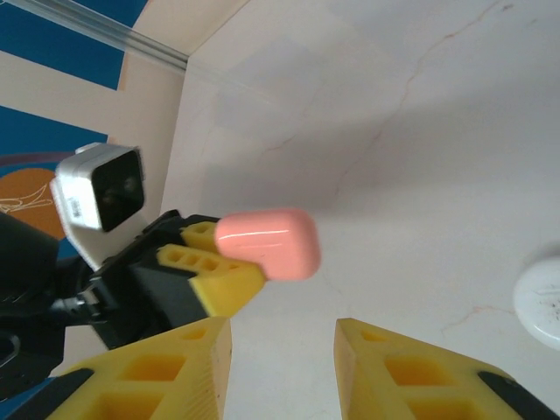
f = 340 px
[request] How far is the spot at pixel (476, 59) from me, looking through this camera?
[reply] 25.3 centimeters or so.
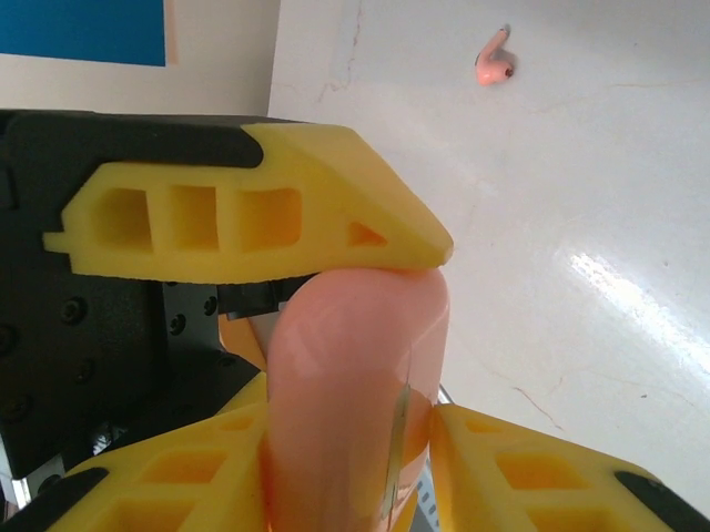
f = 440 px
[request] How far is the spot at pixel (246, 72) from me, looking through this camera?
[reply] 64.2 centimeters or so.
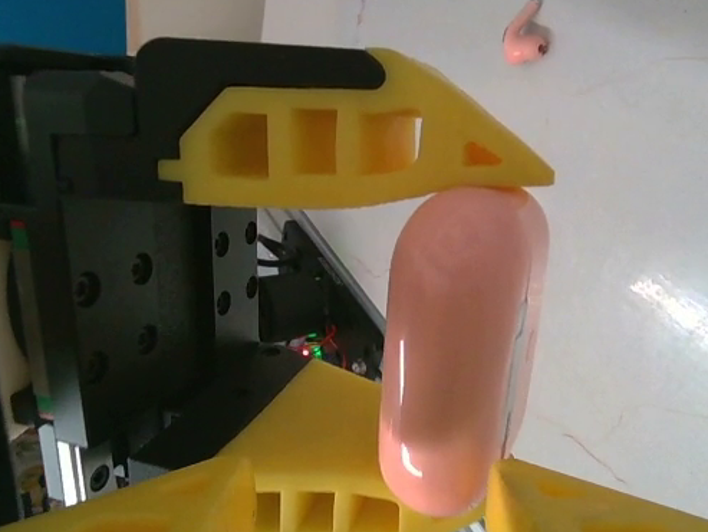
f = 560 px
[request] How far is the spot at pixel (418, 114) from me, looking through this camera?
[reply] 9.3 centimeters or so.
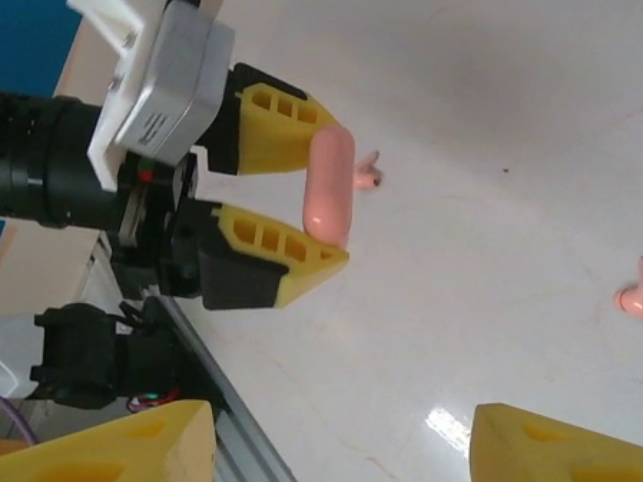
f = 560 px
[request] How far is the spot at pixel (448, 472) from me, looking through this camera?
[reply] 35.1 centimeters or so.
